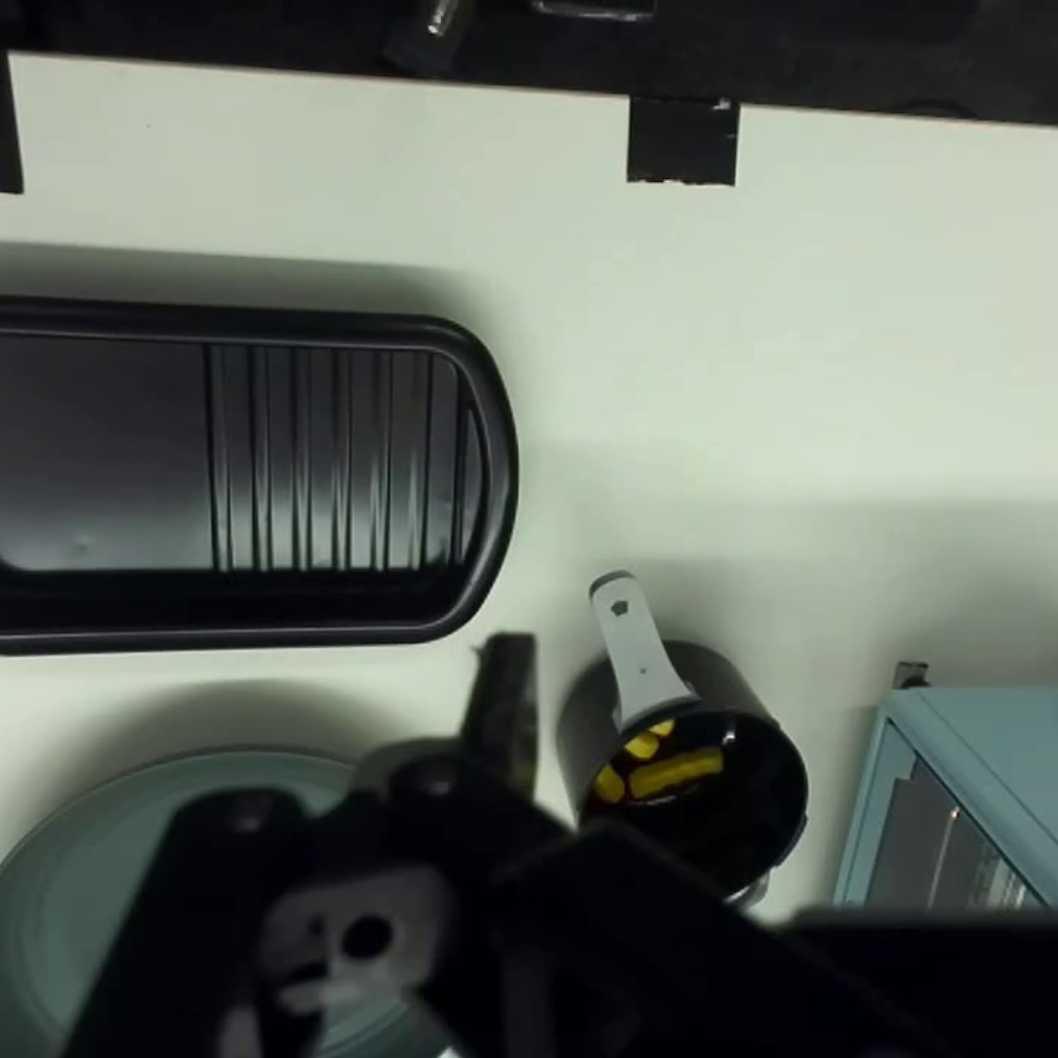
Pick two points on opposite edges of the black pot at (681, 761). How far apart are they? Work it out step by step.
Real size ≈ 13.8 cm
Edge pixels: (580, 676), (786, 856)
Size in pixels = √((786 − 580)² + (856 − 676)²) = 274 px
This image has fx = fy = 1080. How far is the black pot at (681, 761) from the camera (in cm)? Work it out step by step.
Depth = focal length × real size / size in pixels = 1080 × 13.8 / 274 = 54.4 cm
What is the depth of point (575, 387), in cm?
49.6
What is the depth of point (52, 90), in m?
0.397
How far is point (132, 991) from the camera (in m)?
0.086
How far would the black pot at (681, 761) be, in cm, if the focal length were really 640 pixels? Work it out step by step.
Depth = focal length × real size / size in pixels = 640 × 13.8 / 274 = 32.2 cm
